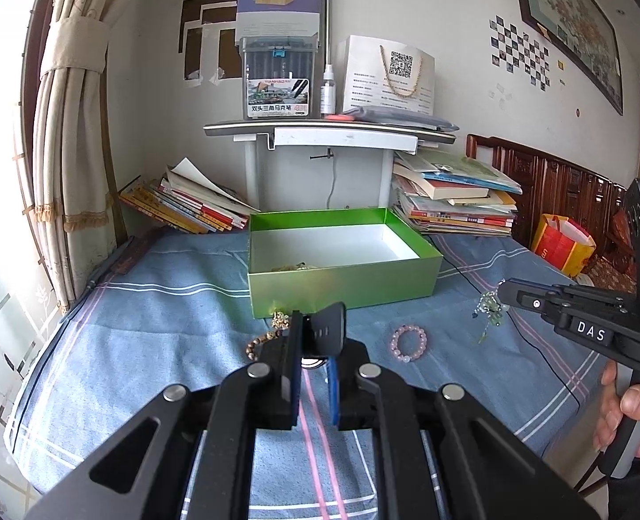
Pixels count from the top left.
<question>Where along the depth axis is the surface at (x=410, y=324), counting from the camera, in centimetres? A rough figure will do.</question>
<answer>35</answer>
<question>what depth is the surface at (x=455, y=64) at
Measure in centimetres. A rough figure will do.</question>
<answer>60</answer>
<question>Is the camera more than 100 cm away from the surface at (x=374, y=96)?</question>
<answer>no</answer>
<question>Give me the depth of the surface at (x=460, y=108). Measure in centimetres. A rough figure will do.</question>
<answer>68</answer>
